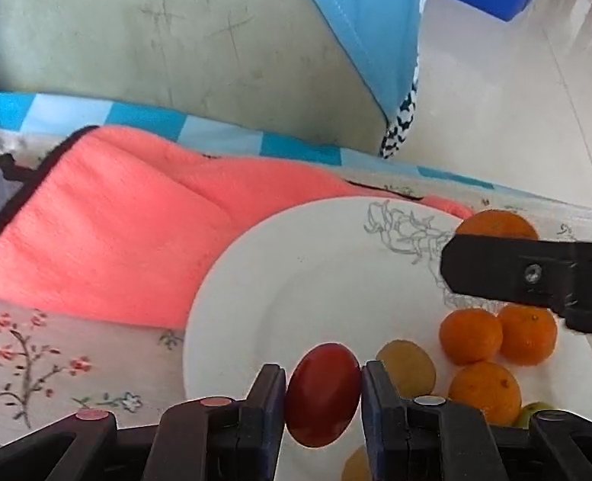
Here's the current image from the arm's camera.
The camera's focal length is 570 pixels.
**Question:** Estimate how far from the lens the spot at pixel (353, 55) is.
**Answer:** 0.350 m

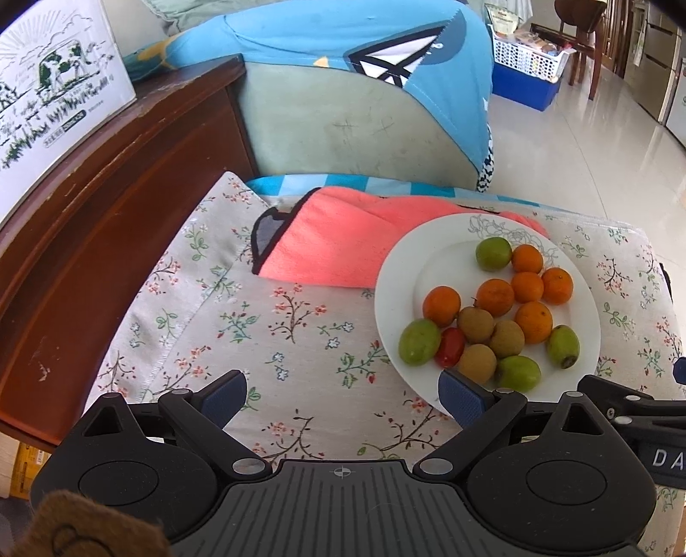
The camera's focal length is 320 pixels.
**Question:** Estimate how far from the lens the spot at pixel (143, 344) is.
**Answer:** 0.256 m

